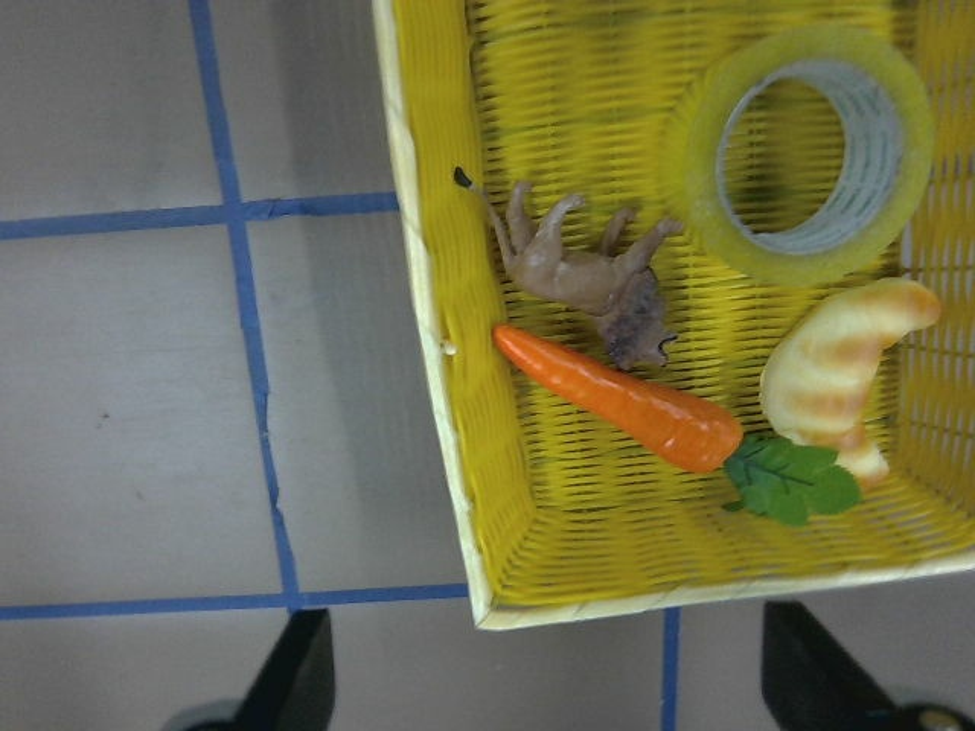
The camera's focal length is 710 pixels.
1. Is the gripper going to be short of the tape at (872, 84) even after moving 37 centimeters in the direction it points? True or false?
false
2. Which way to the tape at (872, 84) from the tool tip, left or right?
right
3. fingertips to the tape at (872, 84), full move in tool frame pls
right by 15.0 centimeters, up by 16.4 centimeters, forward by 16.1 centimeters
